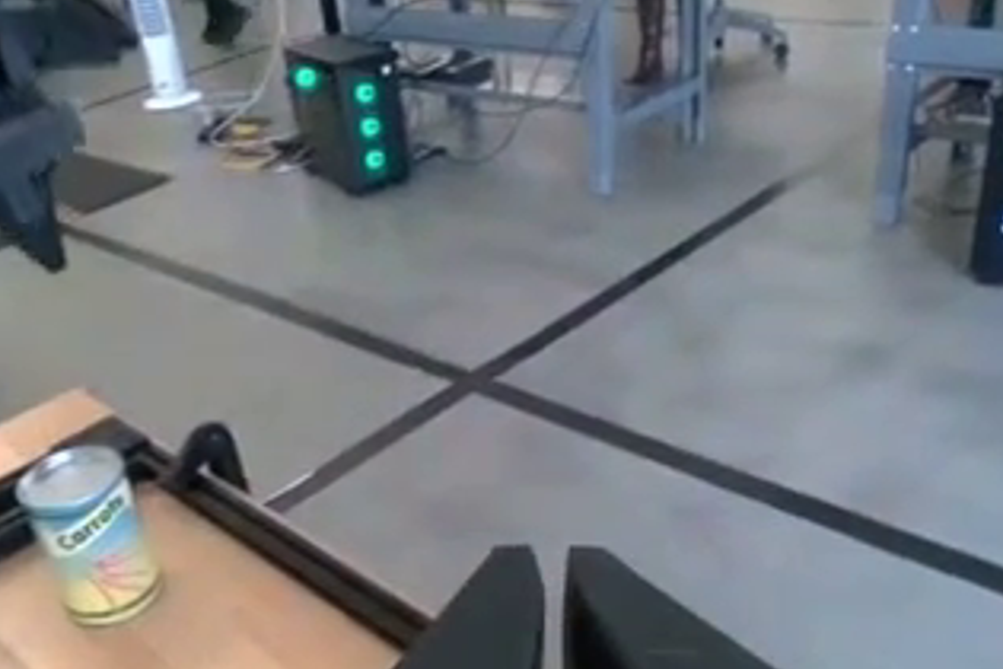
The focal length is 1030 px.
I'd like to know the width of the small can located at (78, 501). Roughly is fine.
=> About 6 centimetres across.
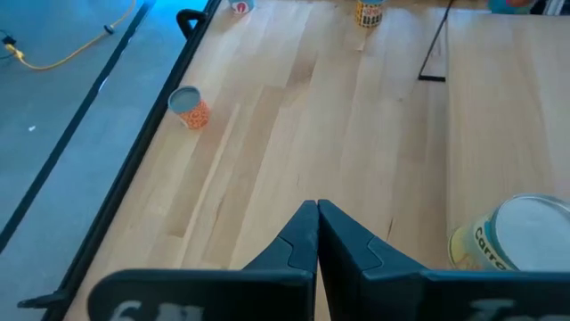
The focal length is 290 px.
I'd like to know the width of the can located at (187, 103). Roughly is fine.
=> About 6 centimetres across.
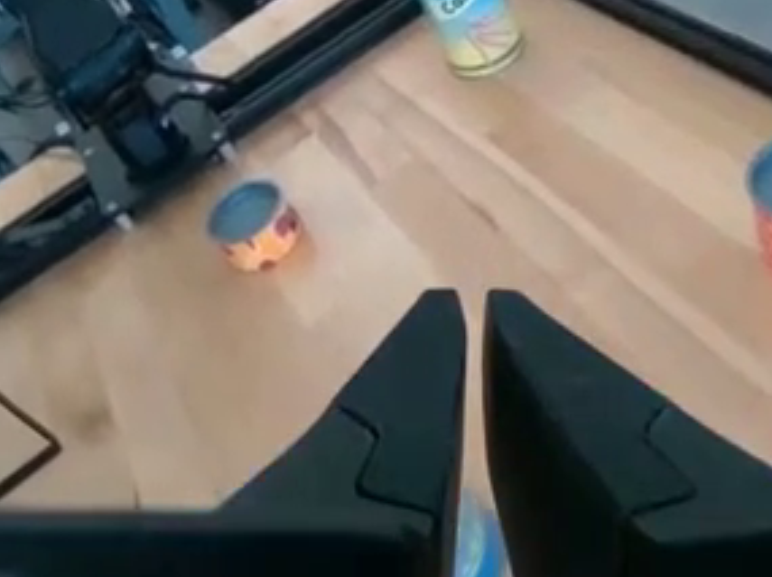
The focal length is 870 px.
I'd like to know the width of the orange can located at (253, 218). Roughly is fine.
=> About 6 centimetres across.
